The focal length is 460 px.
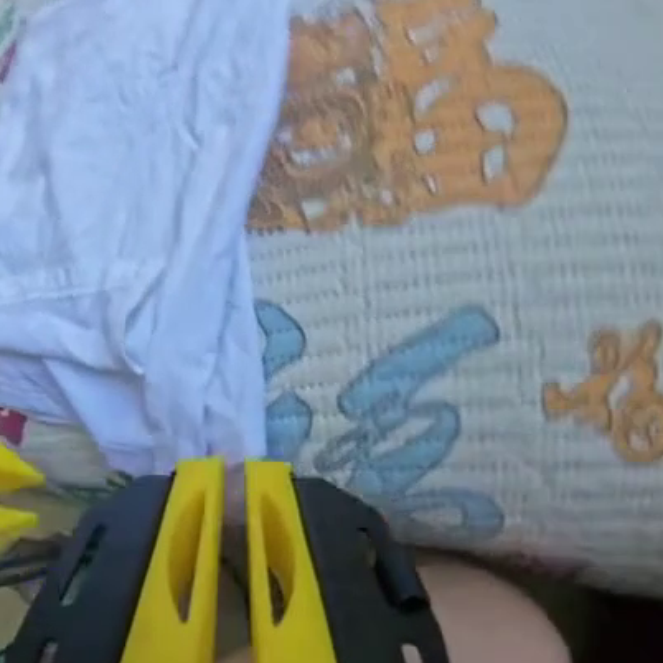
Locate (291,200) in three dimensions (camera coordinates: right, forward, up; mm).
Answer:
(-18, 224, 64)

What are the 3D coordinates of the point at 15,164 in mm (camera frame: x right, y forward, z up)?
(-210, 276, 135)

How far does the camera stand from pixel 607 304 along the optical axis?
175 millimetres

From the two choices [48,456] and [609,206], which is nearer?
[609,206]

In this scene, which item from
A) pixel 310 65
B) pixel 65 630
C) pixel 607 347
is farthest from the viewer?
pixel 310 65

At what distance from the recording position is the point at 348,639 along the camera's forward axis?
0.063 meters

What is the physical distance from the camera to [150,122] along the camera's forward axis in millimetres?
239

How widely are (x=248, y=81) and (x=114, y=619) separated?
24.8 centimetres

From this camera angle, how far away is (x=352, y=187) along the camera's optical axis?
21.7cm

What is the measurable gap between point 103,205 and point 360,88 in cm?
14.6

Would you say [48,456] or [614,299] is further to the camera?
[48,456]

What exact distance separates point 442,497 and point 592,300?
10.2 centimetres

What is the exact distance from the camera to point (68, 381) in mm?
219

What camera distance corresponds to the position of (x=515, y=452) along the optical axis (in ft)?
0.581

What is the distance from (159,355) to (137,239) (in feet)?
0.211

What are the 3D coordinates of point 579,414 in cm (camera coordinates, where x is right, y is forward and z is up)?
(9.8, 17.0, -2.6)

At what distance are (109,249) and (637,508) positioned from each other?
0.893 ft

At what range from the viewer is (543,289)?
18.3cm

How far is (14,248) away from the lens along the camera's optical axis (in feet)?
0.809

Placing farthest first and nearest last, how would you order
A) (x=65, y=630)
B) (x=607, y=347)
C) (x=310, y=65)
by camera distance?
(x=310, y=65), (x=607, y=347), (x=65, y=630)

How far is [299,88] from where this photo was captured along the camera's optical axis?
24.1 cm

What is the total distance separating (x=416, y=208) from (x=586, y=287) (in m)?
0.077

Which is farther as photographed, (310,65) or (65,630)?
(310,65)
